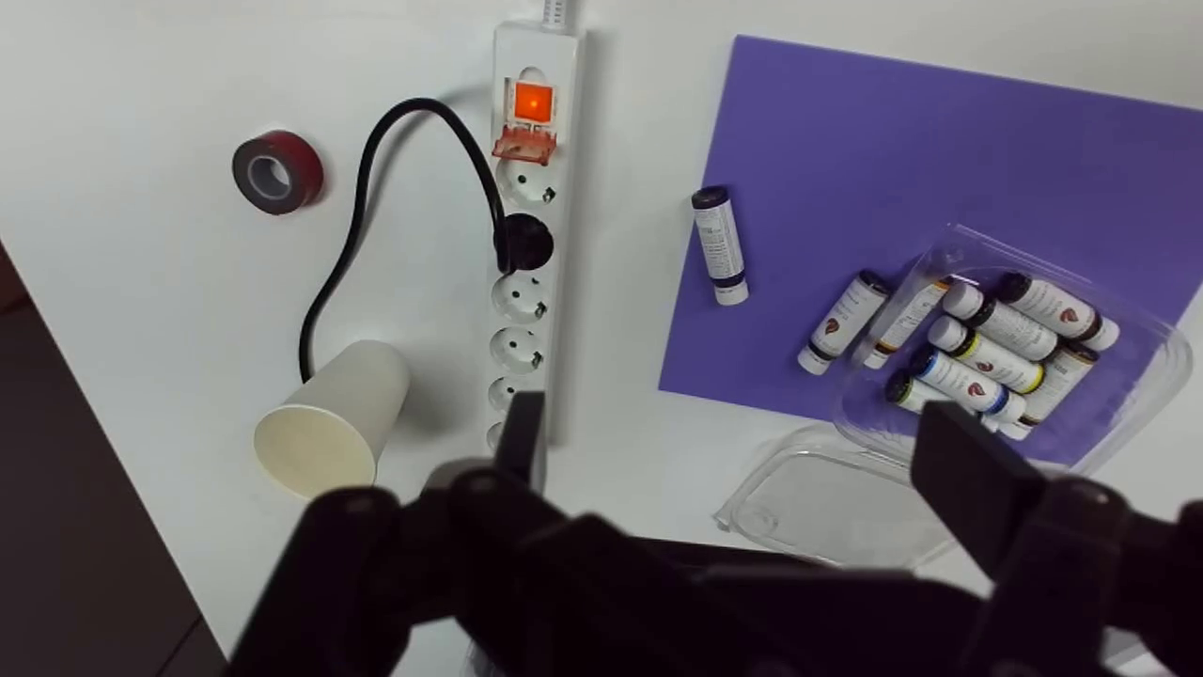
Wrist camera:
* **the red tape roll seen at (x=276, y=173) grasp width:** 57 mm
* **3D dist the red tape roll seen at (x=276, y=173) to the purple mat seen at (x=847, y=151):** 376 mm
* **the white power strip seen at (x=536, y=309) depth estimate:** 488 mm
